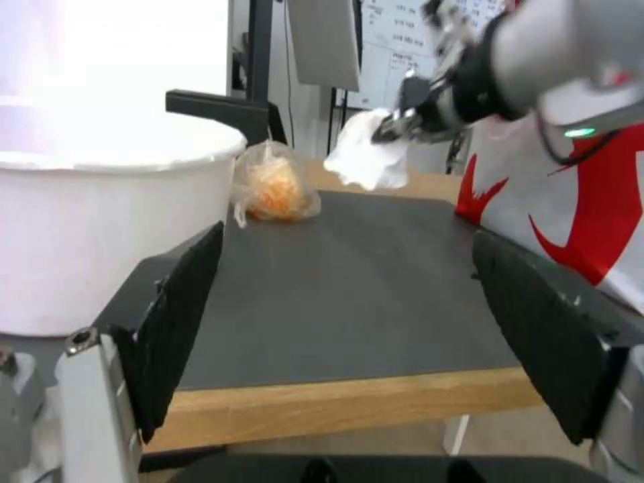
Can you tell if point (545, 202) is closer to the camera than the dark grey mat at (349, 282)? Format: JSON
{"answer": false}
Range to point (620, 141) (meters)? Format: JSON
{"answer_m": 0.32}
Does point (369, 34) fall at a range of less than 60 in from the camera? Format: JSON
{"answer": false}
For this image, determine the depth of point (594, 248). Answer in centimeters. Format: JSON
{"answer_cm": 36}
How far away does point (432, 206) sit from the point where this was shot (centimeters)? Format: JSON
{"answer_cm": 62}
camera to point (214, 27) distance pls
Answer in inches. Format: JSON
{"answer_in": 28}
